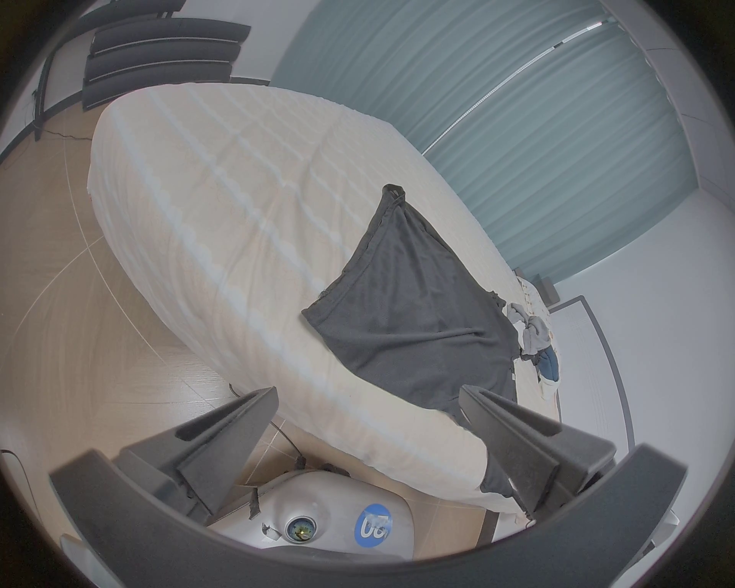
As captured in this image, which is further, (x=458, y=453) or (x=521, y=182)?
(x=521, y=182)

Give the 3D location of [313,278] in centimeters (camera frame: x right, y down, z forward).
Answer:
(-5.6, -1.6, 20.6)

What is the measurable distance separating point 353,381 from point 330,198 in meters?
0.254

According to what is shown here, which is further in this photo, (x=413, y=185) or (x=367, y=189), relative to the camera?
(x=413, y=185)

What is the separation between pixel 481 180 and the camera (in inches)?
49.29

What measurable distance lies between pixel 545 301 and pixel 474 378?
182.7cm

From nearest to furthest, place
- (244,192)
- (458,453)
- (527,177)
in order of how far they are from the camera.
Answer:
(244,192)
(458,453)
(527,177)

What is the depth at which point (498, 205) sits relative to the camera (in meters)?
1.303

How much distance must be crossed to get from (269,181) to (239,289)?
156mm

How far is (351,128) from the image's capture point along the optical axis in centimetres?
53.7

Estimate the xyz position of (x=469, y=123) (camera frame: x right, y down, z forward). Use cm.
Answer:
(74.1, -123.0, 104.2)

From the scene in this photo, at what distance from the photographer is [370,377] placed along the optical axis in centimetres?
19.0

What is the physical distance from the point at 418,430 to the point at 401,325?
0.131 m

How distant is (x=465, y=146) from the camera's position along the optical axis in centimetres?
115.4

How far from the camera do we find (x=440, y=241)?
43.6 cm

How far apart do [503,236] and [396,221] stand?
1.577m

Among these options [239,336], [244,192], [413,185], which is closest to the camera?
[239,336]

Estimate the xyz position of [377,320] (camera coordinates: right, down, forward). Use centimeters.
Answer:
(1.3, 2.9, 21.9)

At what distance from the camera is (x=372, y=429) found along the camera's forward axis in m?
0.196

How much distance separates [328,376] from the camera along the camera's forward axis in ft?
0.580

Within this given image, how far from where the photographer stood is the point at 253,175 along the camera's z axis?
20.9 cm

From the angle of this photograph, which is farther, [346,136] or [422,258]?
[346,136]

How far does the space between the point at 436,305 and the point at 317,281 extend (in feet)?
0.648
